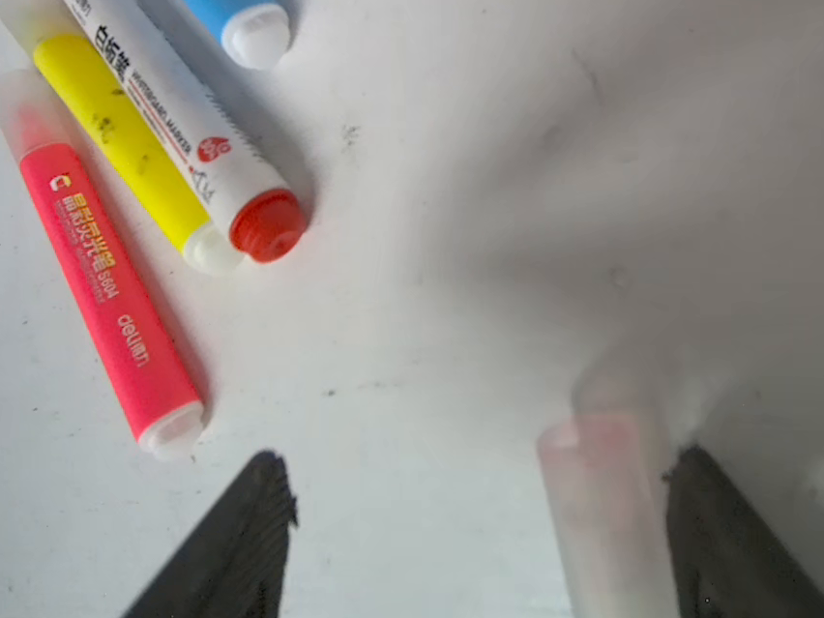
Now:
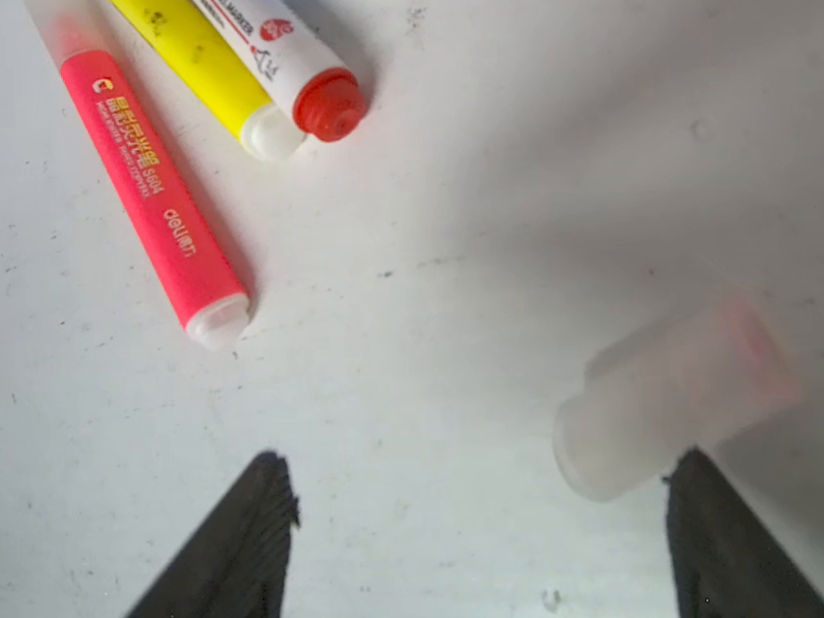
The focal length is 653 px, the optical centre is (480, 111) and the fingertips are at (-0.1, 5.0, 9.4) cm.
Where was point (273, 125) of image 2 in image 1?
[214, 243]
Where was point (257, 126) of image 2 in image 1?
[200, 242]
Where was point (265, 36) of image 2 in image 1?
[202, 156]
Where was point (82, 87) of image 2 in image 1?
[40, 184]
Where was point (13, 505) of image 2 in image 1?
out of view
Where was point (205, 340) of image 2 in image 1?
[158, 453]
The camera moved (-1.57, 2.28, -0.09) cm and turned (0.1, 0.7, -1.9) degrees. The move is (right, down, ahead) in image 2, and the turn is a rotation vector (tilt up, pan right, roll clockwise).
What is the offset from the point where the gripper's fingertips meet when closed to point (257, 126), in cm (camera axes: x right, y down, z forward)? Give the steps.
Same point in image 1: (200, 242)
Lens distortion: small
Corrected for the turn = (200, 242) rotated by (-0.1, -0.7, 1.9) degrees = (186, 234)
Parallax in y = 234 - 126 = 108 px
Pixels from centre = 234 - 111 = 123 px
Depth = (focal length * move down - pixels from centre * move ahead) / parallax = (653 * 2.28 - 123 * (-0.09)) / 108 = (1488.84 - (-11.07)) / 108 = 1499.91 / 108 = 13.9 cm
Right of the camera = (x - centre x) * depth / focal length = (257 - 480) * 13.9 / 653 = -4.7 cm
Down from the camera = (y - centre y) * depth / focal length = (126 - 111) * 13.9 / 653 = 0.3 cm
Offset = (right, down, depth) - fingertips = (-4.7, 0.3, 13.9) - (-0.1, 5.0, 9.4) = (-4.6, -4.7, 4.5) cm
Between the fingers? no
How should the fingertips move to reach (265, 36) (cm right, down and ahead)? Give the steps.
Same point in image 1: (202, 156)
Lens distortion: small
Corrected for the turn = (202, 156) rotated by (-0.1, -0.7, 1.9) degrees = (191, 148)
Parallax in y = 148 - 36 = 112 px
Pixels from centre = 148 - 111 = 37 px
Depth = (focal length * move down - pixels from centre * move ahead) / parallax = (653 * 2.28 - 37 * (-0.09)) / 112 = (1488.84 - (-3.33)) / 112 = 1492.17 / 112 = 13.3 cm
Right of the camera = (x - centre x) * depth / focal length = (265 - 480) * 13.3 / 653 = -4.4 cm
Down from the camera = (y - centre y) * depth / focal length = (36 - 111) * 13.3 / 653 = -1.5 cm
Offset = (right, down, depth) - fingertips = (-4.4, -1.5, 13.3) - (-0.1, 5.0, 9.4) = (-4.3, -6.5, 3.9) cm
Between the fingers? no
